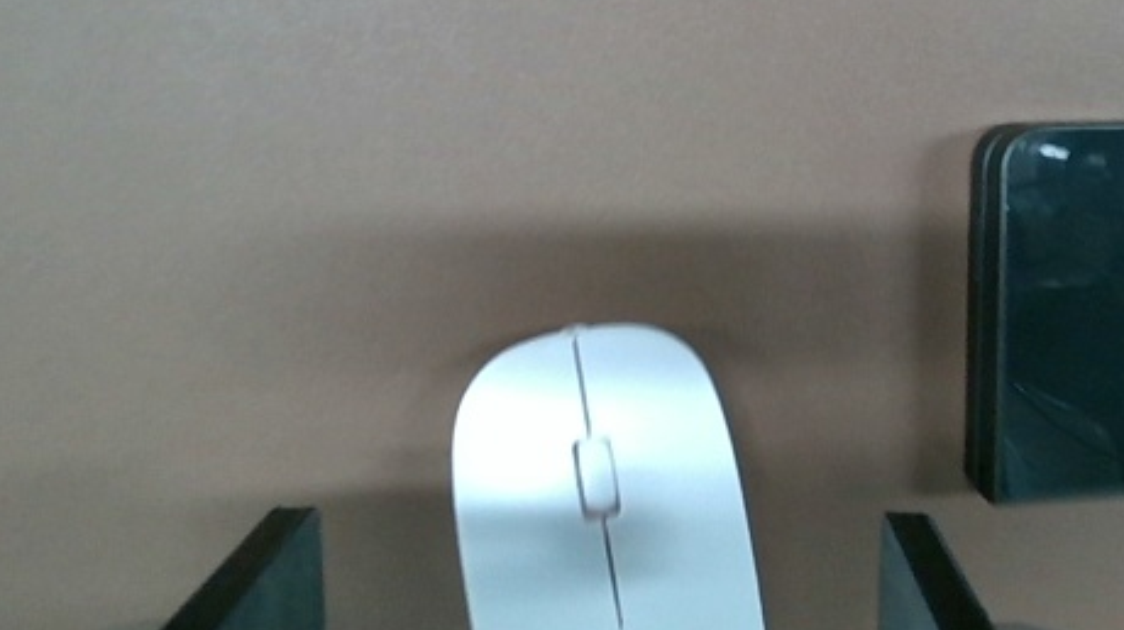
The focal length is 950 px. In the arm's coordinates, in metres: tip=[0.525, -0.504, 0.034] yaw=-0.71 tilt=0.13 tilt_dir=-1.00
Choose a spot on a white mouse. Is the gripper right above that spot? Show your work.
White mouse: pixel (609, 545)
Going straight down, the gripper lands at: (595, 477)
Error right in the image ≈ 0.002 m
Error up in the image ≈ -0.014 m
Image right, in the arm's axes = (cos(yaw), sin(yaw)) = (cos(-0.71), sin(-0.71)) = (0.758, -0.652)
Image up, in the arm's axes = (-sin(yaw), cos(yaw)) = (0.652, 0.758)
Move = error right · image right + error up · image up = 0.002 · (0.758, -0.652) + (-0.014) · (0.652, 0.758) = (-0.008, -0.012) m
New position = tip + move = (0.525, -0.504) + (-0.008, -0.012) = (0.517, -0.516) m
Length of the move = √((-0.008)² + (-0.012)²) = 0.014 m
Lined up (within 0.02 m)? 0.014 < 0.02, so yes
